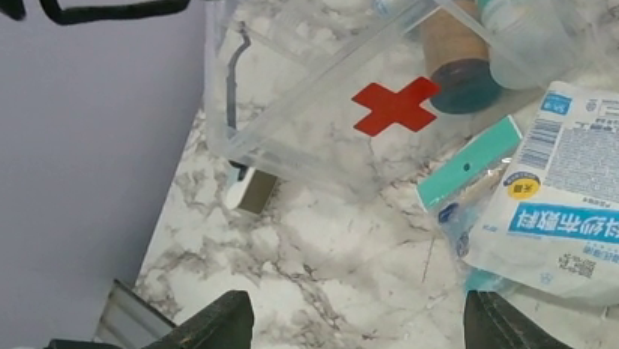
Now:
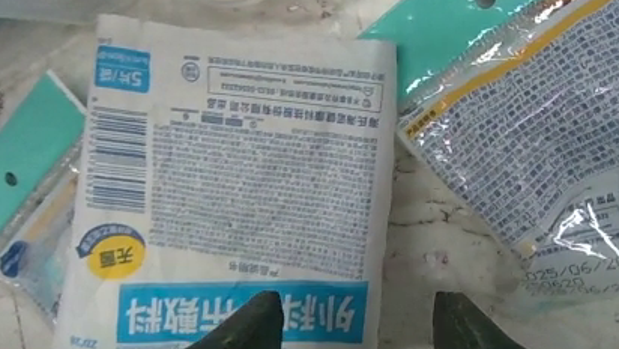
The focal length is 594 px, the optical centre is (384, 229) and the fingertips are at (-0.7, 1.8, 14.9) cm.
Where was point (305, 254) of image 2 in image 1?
out of view
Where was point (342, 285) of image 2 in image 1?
out of view
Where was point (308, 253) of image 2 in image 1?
out of view
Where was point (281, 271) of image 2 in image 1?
[612, 205]
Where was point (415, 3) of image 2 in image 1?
out of view
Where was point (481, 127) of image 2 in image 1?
out of view
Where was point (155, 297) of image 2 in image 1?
[537, 210]
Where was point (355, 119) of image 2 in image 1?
out of view
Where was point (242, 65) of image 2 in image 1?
out of view
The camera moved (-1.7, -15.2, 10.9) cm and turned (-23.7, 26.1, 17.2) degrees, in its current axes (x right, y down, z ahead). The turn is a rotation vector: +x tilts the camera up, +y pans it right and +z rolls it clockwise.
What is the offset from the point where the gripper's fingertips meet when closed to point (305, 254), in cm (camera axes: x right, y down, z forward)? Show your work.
Match in image 1: out of view, so can't triangulate
Estimated depth ~ 15.7 cm
Right of the camera = (x - centre x) * depth / focal length = (305 - 384) * 15.7 / 594 = -2.1 cm
Down from the camera = (y - centre y) * depth / focal length = (254 - 229) * 15.7 / 594 = 0.7 cm
From the fingertips = (right, down, depth) - fingertips = (-2.1, 0.7, 15.7) - (-0.7, 1.8, 14.9) = (-1.4, -1.1, 0.8) cm
Between the fingers? maybe
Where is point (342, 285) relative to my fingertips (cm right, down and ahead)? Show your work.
Match in image 1: out of view, so can't triangulate
Estimated depth ~ 15.5 cm
Right of the camera = (x - centre x) * depth / focal length = (342 - 384) * 15.5 / 594 = -1.1 cm
Down from the camera = (y - centre y) * depth / focal length = (285 - 229) * 15.5 / 594 = 1.5 cm
From the fingertips = (right, down, depth) - fingertips = (-1.1, 1.5, 15.5) - (-0.7, 1.8, 14.9) = (-0.4, -0.3, 0.6) cm
Between the fingers? maybe
